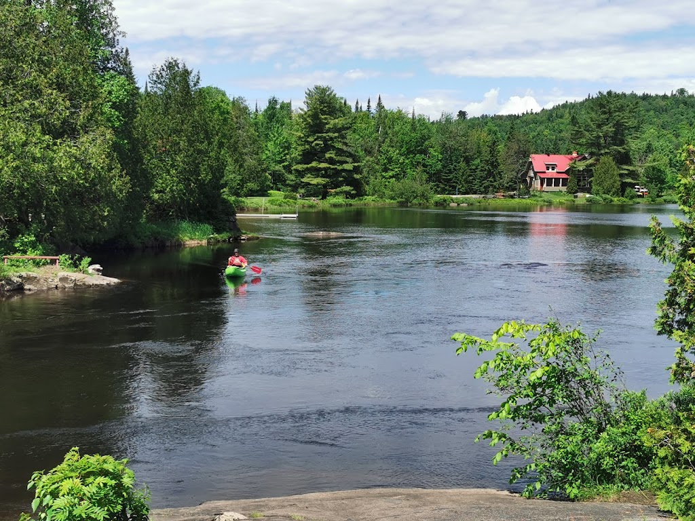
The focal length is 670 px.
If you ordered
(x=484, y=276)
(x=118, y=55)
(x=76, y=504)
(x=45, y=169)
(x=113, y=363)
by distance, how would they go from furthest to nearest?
(x=118, y=55) → (x=484, y=276) → (x=45, y=169) → (x=113, y=363) → (x=76, y=504)

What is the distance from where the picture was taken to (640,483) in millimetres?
10570

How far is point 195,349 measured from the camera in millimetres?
23562

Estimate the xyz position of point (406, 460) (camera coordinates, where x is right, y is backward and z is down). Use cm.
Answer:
(129, -1463, 441)

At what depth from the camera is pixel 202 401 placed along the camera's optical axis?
18281mm

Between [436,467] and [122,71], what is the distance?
42507 mm

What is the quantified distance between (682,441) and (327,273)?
3231cm

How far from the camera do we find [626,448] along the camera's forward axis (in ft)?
35.9

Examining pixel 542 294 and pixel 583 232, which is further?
pixel 583 232

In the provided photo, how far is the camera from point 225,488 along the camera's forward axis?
13242 millimetres

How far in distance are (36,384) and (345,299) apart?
16.7 meters

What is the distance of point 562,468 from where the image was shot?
1106 centimetres

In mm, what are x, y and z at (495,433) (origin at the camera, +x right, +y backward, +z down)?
(2471, -11148, 2891)

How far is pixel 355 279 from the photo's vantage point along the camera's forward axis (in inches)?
1553

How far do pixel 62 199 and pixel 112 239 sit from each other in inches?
490

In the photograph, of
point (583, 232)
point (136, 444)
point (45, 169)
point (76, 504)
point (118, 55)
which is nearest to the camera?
point (76, 504)

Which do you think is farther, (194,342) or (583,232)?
(583,232)

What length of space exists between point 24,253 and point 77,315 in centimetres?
979

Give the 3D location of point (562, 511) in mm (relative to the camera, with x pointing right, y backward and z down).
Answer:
(3097, -9602, 3625)

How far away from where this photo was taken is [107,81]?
149 feet

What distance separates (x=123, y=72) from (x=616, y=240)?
145 ft

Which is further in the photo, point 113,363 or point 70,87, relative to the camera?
point 70,87

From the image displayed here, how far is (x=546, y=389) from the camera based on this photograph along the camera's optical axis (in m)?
11.4
